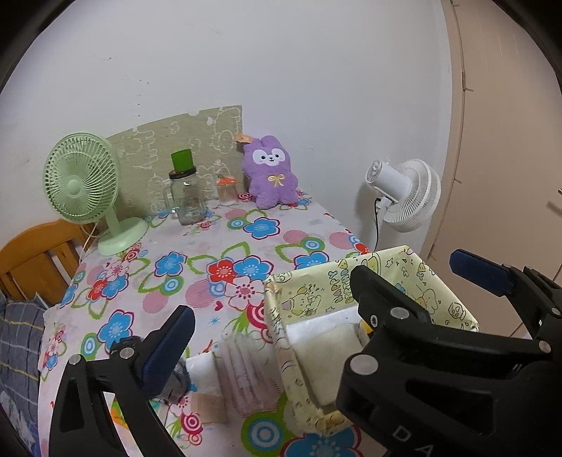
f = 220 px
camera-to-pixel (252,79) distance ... 48 cm.
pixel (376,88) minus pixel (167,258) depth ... 19 cm.
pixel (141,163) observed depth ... 50 cm.
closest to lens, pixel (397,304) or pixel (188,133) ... Pixel (397,304).
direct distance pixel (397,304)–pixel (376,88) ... 86 cm.
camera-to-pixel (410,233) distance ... 114 cm.
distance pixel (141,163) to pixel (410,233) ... 135 cm.
